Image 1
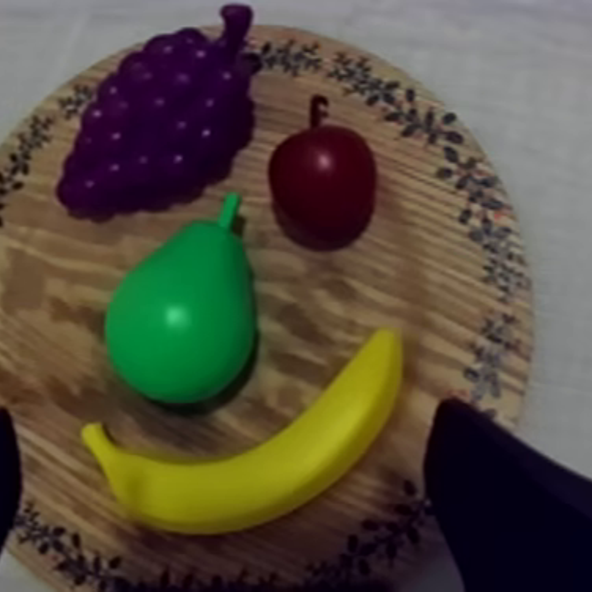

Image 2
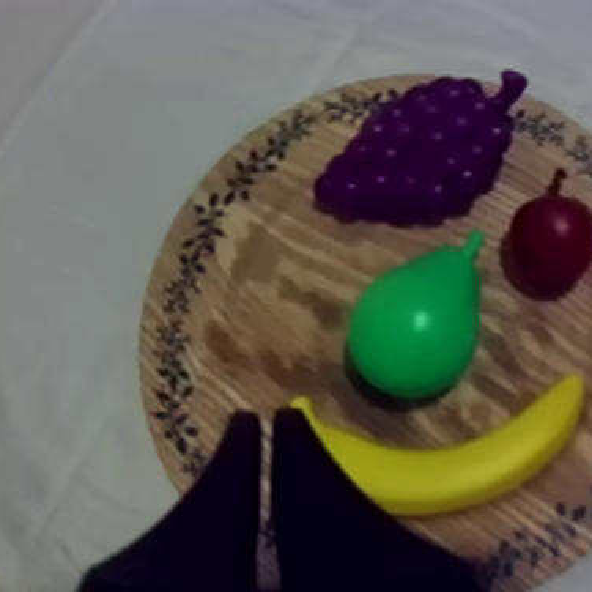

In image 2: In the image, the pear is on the right.
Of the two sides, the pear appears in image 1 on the left.
